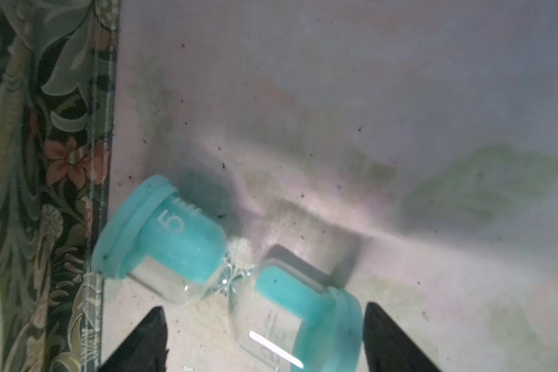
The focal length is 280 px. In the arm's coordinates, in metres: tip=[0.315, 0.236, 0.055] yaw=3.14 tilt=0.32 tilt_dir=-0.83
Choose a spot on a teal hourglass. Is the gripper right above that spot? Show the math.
Teal hourglass: pixel (199, 257)
Where the gripper would land: (275, 248)
Error right in the picture: about -0.027 m
Error up in the picture: about 0.007 m (as if seen from straight overhead; perspective puts the point's pixel below the landing spot)
Picture right, in the arm's axes = (cos(yaw), sin(yaw)) = (cos(3.14), sin(3.14)) = (-1.000, 0.002)
Picture up, in the arm's axes = (-sin(yaw), cos(yaw)) = (-0.002, -1.000)
Move = error right * picture right + error up * picture up = -0.027 * (-1.000, 0.002) + 0.007 * (-0.002, -1.000) = (0.027, -0.007) m
New position = tip + move = (0.315, 0.236) + (0.027, -0.007) = (0.342, 0.229) m
Length of the move = sqrt(0.027^2 + (-0.007)^2) = 0.028 m
Lined up (within 0.02 m)? 0.028 >= 0.02, so no
